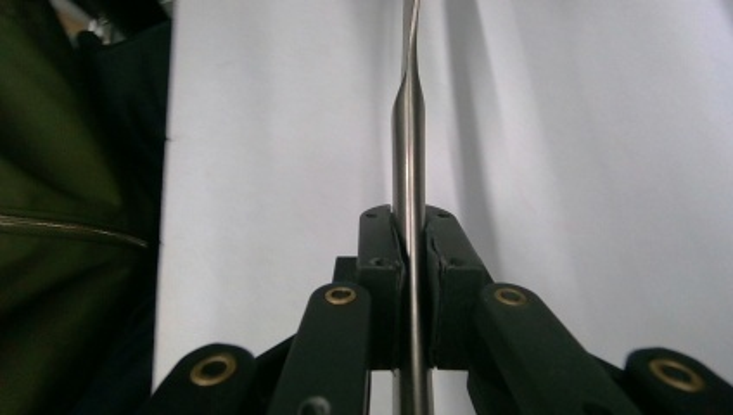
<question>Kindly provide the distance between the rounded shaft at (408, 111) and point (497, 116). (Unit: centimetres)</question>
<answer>6.4</answer>
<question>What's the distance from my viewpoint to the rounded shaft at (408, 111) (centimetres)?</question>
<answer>9.6</answer>
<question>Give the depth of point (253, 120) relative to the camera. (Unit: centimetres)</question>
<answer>16.9</answer>
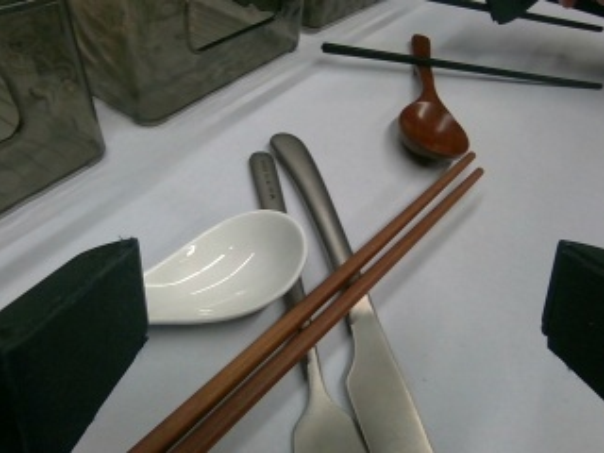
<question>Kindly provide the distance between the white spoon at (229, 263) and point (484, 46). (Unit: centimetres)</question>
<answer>32.8</answer>
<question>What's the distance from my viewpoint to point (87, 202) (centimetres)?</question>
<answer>18.5</answer>
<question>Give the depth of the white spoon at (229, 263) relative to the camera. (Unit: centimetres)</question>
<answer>15.7</answer>
